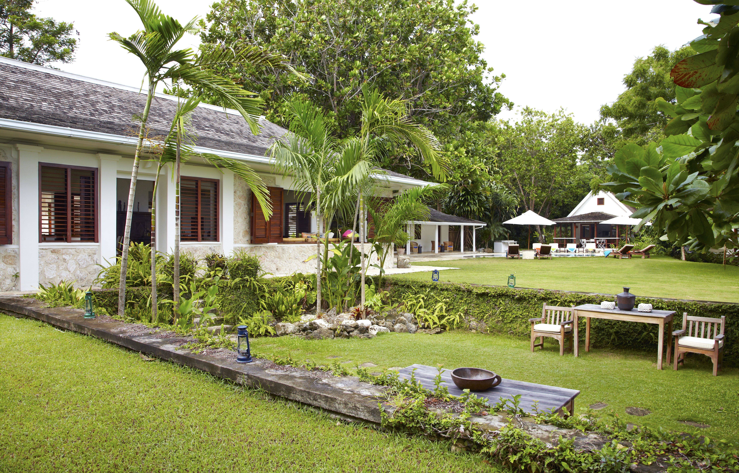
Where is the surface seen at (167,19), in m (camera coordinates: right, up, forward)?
(-2.61, 2.80, 6.10)

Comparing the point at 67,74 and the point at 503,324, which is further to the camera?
the point at 67,74

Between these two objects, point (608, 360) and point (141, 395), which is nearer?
point (141, 395)

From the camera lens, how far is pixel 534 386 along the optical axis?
3580mm

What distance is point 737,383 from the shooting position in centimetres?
510

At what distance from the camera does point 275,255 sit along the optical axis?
479 inches

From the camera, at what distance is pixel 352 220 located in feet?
48.4

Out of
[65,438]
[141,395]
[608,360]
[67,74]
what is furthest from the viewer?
[67,74]

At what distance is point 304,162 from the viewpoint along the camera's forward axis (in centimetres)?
840

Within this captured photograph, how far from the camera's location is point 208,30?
21656mm

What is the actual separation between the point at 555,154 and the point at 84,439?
3605 centimetres

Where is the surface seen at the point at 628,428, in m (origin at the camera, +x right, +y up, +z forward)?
(1.90, -1.40, 3.46)

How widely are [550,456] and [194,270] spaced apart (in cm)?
785

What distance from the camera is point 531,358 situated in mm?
6199

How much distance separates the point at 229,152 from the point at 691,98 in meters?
9.38

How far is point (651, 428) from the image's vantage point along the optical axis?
3.56 meters

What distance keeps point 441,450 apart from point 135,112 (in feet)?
36.1

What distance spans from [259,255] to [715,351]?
314 inches

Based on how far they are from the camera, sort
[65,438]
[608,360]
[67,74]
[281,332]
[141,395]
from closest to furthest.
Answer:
[65,438], [141,395], [608,360], [281,332], [67,74]

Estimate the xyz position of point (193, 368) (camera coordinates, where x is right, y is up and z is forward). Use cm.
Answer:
(-170, -128, 457)

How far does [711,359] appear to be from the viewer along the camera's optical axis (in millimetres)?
5855

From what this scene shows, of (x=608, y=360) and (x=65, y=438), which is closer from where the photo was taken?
(x=65, y=438)

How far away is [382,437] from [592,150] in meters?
41.2
